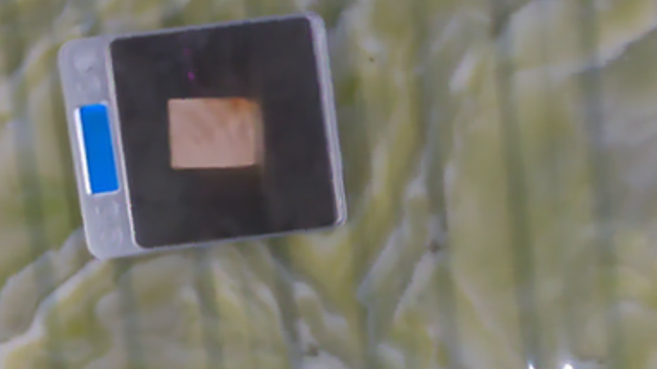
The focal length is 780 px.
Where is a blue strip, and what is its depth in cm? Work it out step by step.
Pixel: (93, 114)
Edge pixels: (92, 106), (104, 192)
Apparent span = sqrt((104 - 92)^2 + (192 - 106)^2) = 87 px
Real span ≈ 4.1 cm
Depth = focal length * real span / apparent span = 780 * 4.1 / 87 = 36.8 cm
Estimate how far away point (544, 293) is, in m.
0.388
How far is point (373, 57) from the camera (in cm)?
38.1
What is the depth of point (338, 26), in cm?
38.0
